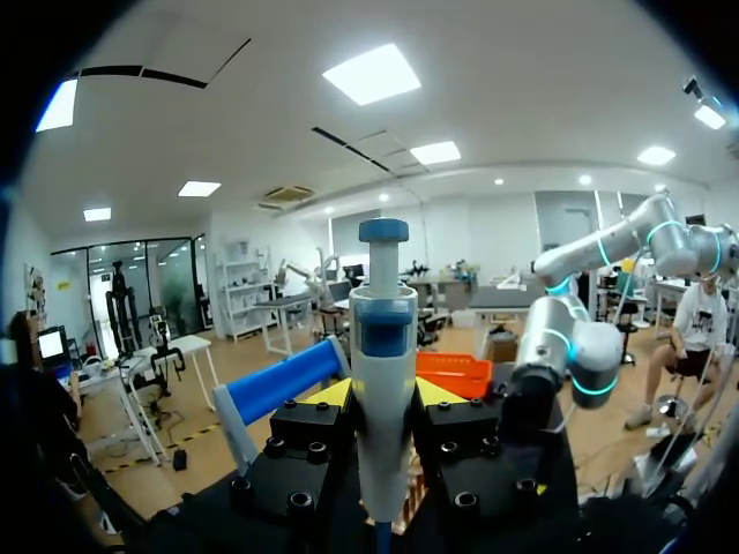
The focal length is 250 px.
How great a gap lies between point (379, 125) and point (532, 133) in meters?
1.850

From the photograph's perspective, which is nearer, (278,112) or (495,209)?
(278,112)

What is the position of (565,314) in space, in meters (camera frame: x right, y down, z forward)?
(0.340, 0.047, 0.360)

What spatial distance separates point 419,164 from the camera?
3.391 meters

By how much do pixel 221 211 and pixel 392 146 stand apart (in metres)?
3.667

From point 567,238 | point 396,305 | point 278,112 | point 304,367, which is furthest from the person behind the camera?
point 567,238

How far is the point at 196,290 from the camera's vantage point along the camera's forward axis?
4.696 meters

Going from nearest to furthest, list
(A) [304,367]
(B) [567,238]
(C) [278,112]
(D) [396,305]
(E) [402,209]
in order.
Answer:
(D) [396,305] → (A) [304,367] → (C) [278,112] → (B) [567,238] → (E) [402,209]

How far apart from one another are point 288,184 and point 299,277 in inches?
101.59

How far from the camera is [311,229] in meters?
6.196

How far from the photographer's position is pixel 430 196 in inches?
199.93

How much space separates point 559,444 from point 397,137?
3031 millimetres

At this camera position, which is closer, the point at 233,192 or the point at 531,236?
the point at 233,192

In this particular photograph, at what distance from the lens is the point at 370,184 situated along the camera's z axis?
4.155m

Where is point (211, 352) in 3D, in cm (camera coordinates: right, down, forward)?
(-286.7, 107.8, 333.8)

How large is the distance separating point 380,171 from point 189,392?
4071 millimetres

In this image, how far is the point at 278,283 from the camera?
3105mm

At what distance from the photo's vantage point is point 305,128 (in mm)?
2036

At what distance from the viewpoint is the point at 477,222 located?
16.265 ft

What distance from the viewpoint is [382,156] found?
302.1cm

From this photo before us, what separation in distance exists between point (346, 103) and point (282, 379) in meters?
2.245

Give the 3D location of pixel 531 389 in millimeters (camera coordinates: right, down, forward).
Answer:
(180, 120, 236)

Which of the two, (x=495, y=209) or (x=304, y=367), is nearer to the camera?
(x=304, y=367)
